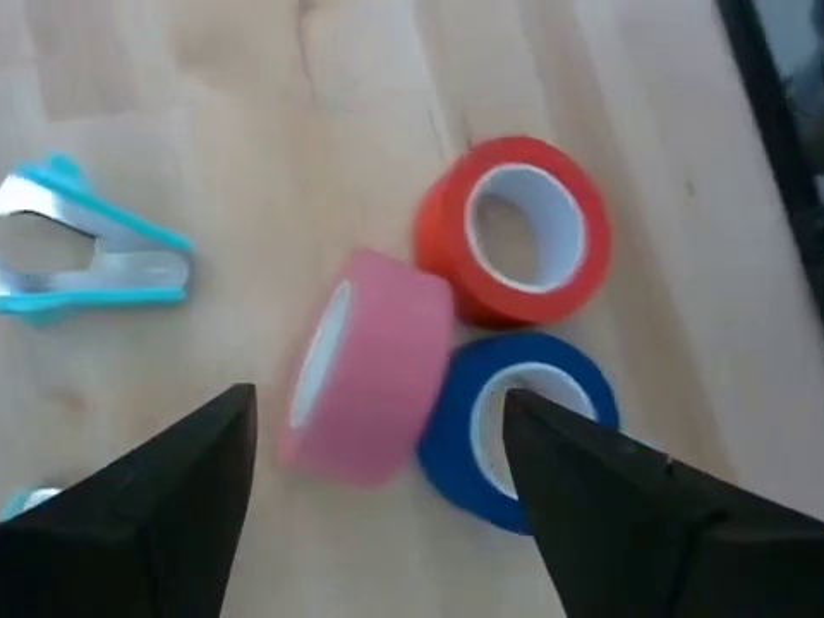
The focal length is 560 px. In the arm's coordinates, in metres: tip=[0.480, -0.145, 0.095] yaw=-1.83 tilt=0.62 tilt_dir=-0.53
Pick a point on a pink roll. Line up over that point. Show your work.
Pink roll: pixel (361, 371)
Spot straight below the gripper: (355, 418)
Offset right in the image ≈ 0.001 m
Offset up in the image ≈ 0.011 m
Image right, in the arm's axes = (cos(yaw), sin(yaw)) = (cos(-1.83), sin(-1.83)) = (-0.256, -0.967)
Image up, in the arm's axes = (-sin(yaw), cos(yaw)) = (0.967, -0.256)
Move = offset right · image right + offset up · image up = 0.001 · (-0.256, -0.967) + 0.011 · (0.967, -0.256) = (0.010, -0.004) m
Target = tip + move = (0.480, -0.145) + (0.010, -0.004) = (0.490, -0.149) m
Length of the move = √(0.010² + (-0.004)²) = 0.011 m
Lined up to begin with (within 0.02 m)? 0.011 < 0.02, so yes
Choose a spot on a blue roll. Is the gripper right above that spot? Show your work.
Blue roll: pixel (462, 466)
Spot straight below the gripper: (355, 418)
Offset right in the image ≈ 0.037 m
Offset up in the image ≈ -0.011 m
Image right, in the arm's axes = (cos(yaw), sin(yaw)) = (cos(-1.83), sin(-1.83)) = (-0.256, -0.967)
Image up, in the arm's axes = (-sin(yaw), cos(yaw)) = (0.967, -0.256)
Move = offset right · image right + offset up · image up = 0.037 · (-0.256, -0.967) + (-0.011) · (0.967, -0.256) = (-0.020, -0.033) m
Target = tip + move = (0.480, -0.145) + (-0.020, -0.033) = (0.460, -0.178) m
Length of the move = √((-0.020)² + (-0.033)²) = 0.039 m
Lined up (within 0.02 m)? 0.039 ≥ 0.02, so no
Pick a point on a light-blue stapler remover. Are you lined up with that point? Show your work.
Light-blue stapler remover: pixel (86, 266)
Spot straight below the gripper: (355, 418)
Offset right in the image ≈ -0.075 m
Offset up in the image ≈ 0.048 m
Image right, in the arm's axes = (cos(yaw), sin(yaw)) = (cos(-1.83), sin(-1.83)) = (-0.256, -0.967)
Image up, in the arm's axes = (-sin(yaw), cos(yaw)) = (0.967, -0.256)
Move = offset right · image right + offset up · image up = -0.075 · (-0.256, -0.967) + 0.048 · (0.967, -0.256) = (0.066, 0.060) m
Target = tip + move = (0.480, -0.145) + (0.066, 0.060) = (0.546, -0.085) m
Length of the move = √(0.066² + 0.060²) = 0.089 m
Lined up (within 0.02 m)? 0.089 ≥ 0.02, so no
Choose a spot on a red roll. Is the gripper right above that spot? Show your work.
Red roll: pixel (515, 232)
Spot straight below the gripper: (355, 418)
Offset right in the image ≈ 0.071 m
Offset up in the image ≈ 0.071 m
Image right, in the arm's axes = (cos(yaw), sin(yaw)) = (cos(-1.83), sin(-1.83)) = (-0.256, -0.967)
Image up, in the arm's axes = (-sin(yaw), cos(yaw)) = (0.967, -0.256)
Move = offset right · image right + offset up · image up = 0.071 · (-0.256, -0.967) + 0.071 · (0.967, -0.256) = (0.050, -0.087) m
Target = tip + move = (0.480, -0.145) + (0.050, -0.087) = (0.530, -0.232) m
Length of the move = √(0.050² + (-0.087)²) = 0.100 m
Lined up (within 0.02 m)? 0.100 ≥ 0.02, so no
